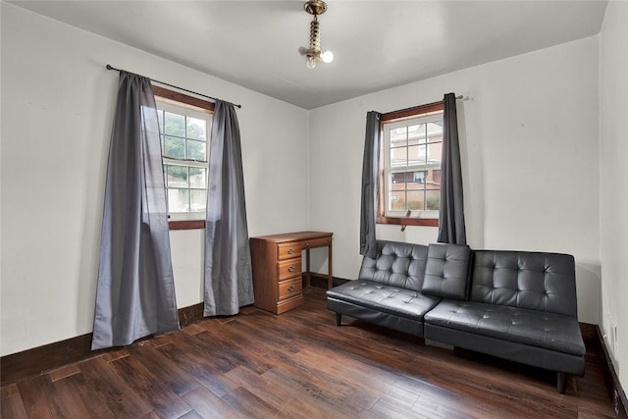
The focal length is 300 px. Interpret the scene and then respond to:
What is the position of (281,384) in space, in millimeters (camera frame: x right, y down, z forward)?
(-221, 1176, 2043)

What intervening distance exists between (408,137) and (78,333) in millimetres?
3669

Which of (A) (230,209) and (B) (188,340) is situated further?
(A) (230,209)

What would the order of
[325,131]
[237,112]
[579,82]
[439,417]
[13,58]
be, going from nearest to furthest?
[439,417] → [13,58] → [579,82] → [237,112] → [325,131]

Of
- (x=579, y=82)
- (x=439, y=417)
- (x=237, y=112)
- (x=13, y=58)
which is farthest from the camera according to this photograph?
(x=237, y=112)

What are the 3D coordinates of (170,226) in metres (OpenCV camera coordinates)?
(-1.38, 0.16, 2.92)

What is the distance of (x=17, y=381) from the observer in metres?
2.09

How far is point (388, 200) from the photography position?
3.75 metres

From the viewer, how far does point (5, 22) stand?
2.08m

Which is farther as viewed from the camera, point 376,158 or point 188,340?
point 376,158

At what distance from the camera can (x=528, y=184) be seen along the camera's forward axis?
2.76 metres

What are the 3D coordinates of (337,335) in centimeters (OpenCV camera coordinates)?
(21, 116, 281)

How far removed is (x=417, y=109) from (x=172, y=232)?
114 inches

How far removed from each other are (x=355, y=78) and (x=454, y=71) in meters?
1.02

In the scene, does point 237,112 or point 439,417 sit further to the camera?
point 237,112

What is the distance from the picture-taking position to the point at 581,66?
8.30ft

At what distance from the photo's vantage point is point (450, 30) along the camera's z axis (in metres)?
2.38

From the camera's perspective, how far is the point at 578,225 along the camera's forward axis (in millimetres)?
2561

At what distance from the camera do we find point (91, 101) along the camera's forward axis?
2447mm

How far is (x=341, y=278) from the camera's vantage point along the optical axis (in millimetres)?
4090

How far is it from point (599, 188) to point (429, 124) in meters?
1.60

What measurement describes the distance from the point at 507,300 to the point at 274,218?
2.66 m

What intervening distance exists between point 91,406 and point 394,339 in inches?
88.9
